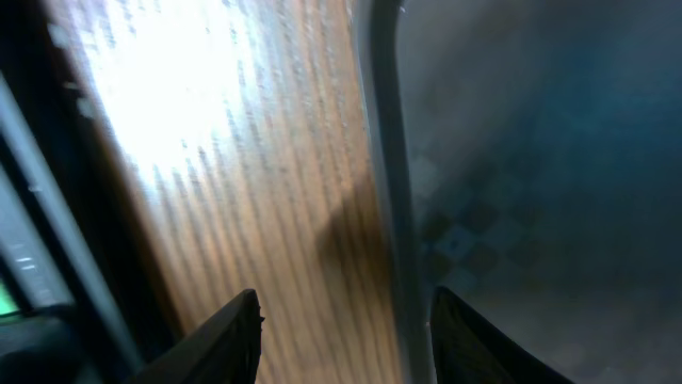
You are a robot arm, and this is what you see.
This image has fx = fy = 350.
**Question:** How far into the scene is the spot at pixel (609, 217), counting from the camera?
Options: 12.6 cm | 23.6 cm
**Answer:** 12.6 cm

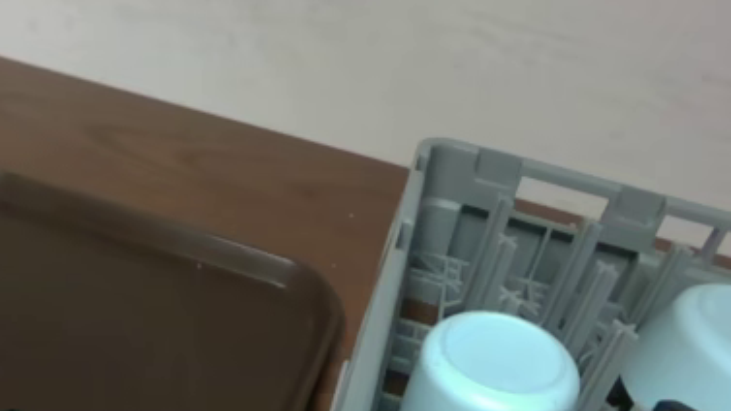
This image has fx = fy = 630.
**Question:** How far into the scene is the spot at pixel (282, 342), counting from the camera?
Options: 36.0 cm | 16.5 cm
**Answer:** 36.0 cm

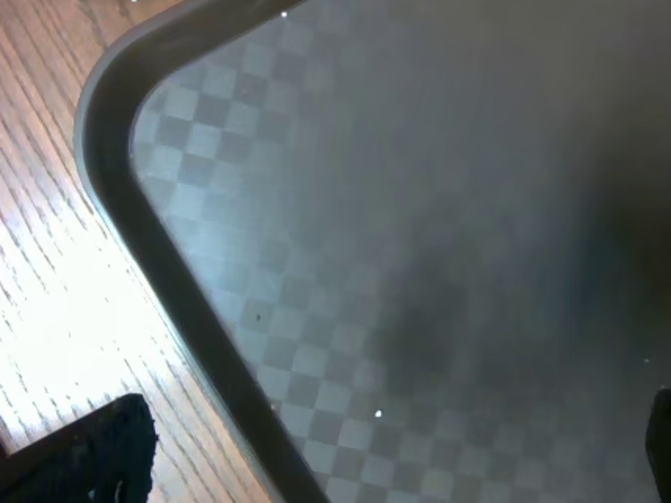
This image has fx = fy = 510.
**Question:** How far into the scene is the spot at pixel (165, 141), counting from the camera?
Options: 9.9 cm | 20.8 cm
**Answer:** 20.8 cm

